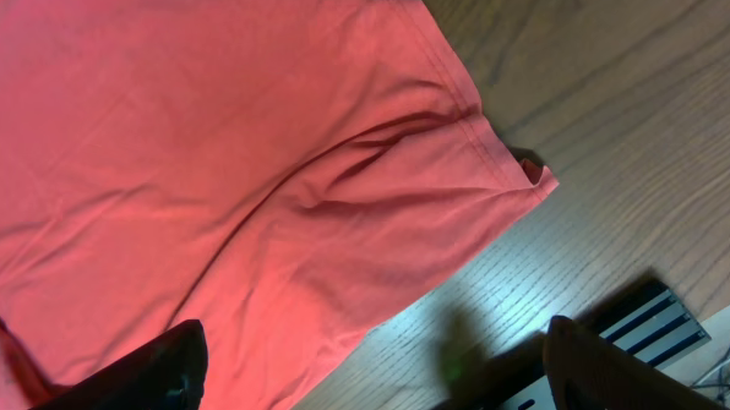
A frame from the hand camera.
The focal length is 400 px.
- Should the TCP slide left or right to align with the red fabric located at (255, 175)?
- Left.
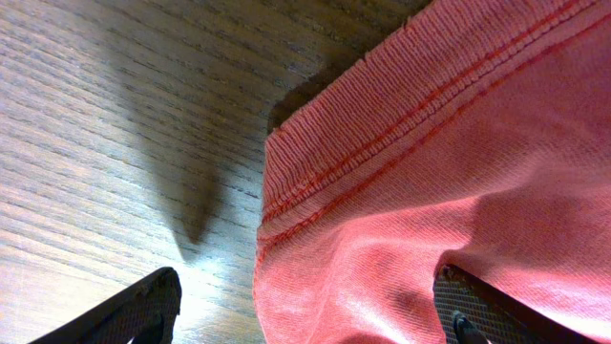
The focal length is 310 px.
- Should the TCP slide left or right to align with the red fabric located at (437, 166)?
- Right.
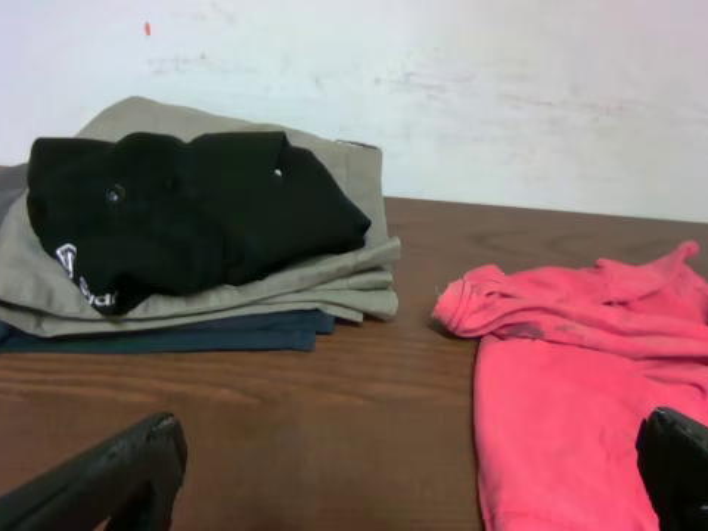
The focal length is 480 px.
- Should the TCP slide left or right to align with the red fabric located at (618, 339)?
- Right.
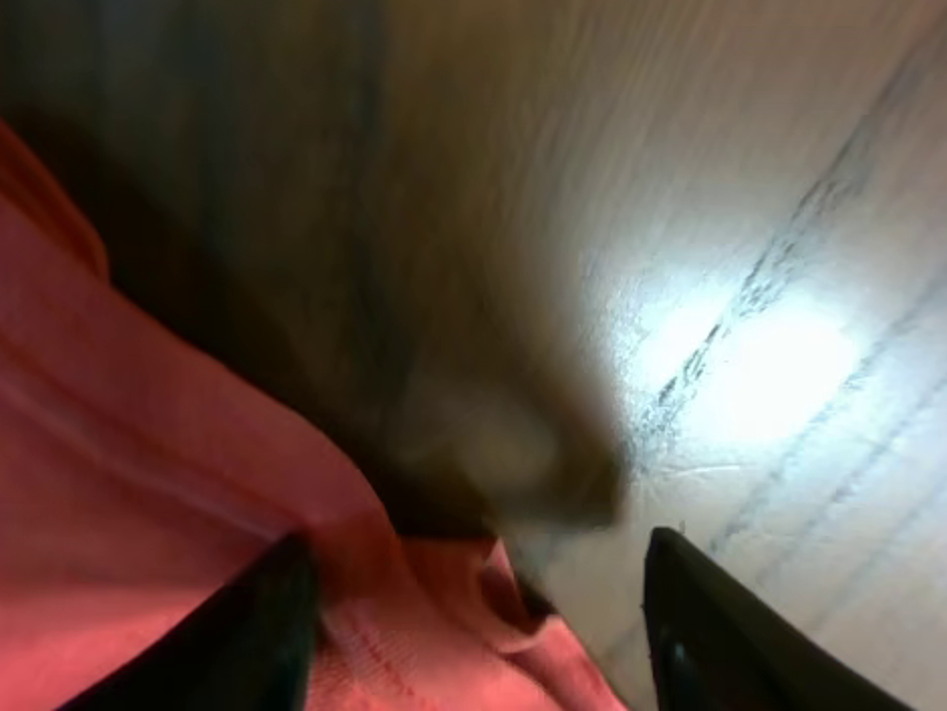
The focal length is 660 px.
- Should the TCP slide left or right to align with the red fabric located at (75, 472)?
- Left.
